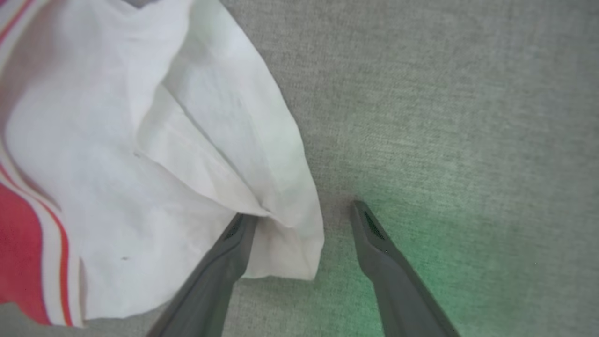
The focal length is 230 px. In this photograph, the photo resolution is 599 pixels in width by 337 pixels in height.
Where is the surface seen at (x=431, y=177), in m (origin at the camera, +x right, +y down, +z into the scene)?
(0.052, 0.004, 0.091)

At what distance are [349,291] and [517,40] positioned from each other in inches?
4.70

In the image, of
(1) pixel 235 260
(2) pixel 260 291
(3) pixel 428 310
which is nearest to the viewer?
(3) pixel 428 310

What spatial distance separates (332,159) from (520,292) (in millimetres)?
92

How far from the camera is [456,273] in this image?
0.298ft

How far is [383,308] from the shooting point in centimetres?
7.0

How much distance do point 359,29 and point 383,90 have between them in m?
0.026

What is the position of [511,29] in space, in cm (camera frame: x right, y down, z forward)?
(8.1, -5.3, 8.4)

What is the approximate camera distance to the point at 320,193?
0.098m

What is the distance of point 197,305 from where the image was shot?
0.200 feet

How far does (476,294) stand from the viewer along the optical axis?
3.55 inches

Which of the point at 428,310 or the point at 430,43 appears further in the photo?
the point at 430,43

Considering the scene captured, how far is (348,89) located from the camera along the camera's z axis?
0.093m

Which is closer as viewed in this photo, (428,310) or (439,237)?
(428,310)

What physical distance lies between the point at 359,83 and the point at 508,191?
7.2 centimetres

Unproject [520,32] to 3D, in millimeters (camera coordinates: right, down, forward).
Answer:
(84, -52, 84)

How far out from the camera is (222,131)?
93 mm

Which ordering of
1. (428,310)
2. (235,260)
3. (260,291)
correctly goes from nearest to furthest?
(428,310) < (235,260) < (260,291)

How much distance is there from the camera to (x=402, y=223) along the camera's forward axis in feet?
0.307

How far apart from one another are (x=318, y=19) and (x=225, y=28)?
0.124 feet

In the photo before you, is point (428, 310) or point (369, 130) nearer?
point (428, 310)

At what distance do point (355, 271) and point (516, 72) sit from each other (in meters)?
0.100

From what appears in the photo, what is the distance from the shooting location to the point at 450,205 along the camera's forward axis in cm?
9.1
